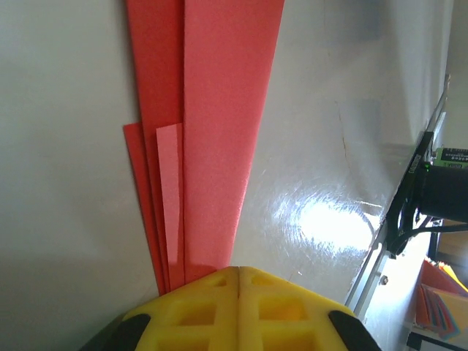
For pointing at the layered red paper at 219,131, the required shift in the wrist image is up.
The distance between the lens and the layered red paper at 219,131 is three inches.
